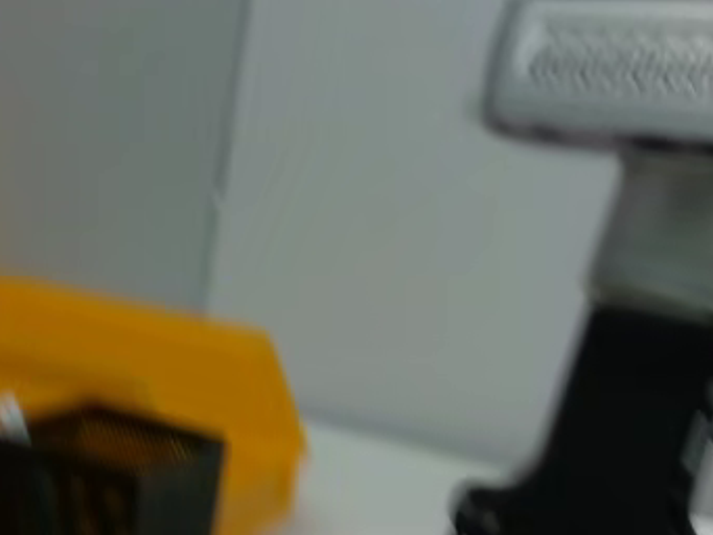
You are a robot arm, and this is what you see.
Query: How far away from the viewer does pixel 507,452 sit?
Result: ~0.981 metres
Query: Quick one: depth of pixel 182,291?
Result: ~1.004 metres
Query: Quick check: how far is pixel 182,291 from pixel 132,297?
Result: ~0.083 metres
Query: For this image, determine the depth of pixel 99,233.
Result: ~0.860 metres
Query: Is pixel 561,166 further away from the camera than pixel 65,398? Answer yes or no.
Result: Yes
